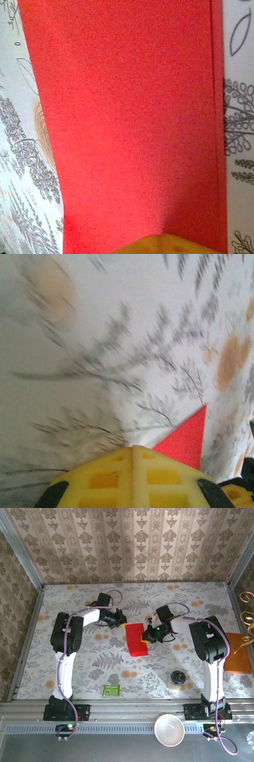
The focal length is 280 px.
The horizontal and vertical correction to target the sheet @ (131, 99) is 1.0 centimeters left and 4.9 centimeters up.
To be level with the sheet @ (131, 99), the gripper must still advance 0.7 centimeters.
